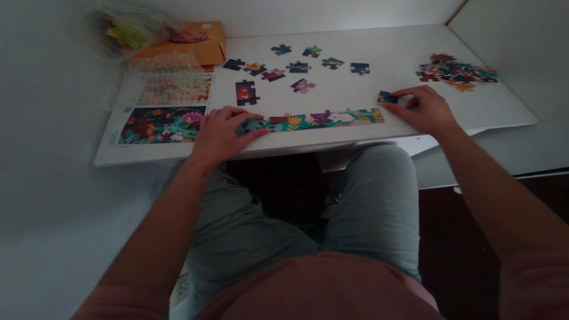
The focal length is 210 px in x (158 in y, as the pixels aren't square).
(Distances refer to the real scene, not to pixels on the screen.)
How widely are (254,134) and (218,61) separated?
0.917 feet

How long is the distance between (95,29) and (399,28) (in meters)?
0.746

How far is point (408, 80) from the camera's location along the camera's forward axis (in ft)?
1.484

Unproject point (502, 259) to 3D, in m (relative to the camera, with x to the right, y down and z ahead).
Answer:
(0.273, 0.159, 0.289)

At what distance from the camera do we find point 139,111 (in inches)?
17.35

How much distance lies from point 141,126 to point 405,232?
0.593m

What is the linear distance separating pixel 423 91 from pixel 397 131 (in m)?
0.111

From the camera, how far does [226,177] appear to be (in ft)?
1.724

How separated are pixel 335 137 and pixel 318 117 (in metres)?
0.065

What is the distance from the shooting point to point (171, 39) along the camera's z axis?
0.429 meters

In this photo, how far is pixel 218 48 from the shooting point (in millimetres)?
444

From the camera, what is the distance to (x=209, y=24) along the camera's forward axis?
0.446 meters

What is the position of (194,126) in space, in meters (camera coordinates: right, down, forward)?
(-0.181, -0.092, 0.419)

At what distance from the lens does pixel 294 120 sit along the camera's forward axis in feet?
1.382

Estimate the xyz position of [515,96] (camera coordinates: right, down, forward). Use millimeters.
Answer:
(517, -187, 428)

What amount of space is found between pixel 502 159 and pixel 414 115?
25.5 cm

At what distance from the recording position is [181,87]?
44.7 centimetres

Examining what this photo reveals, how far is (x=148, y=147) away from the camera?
0.414 m
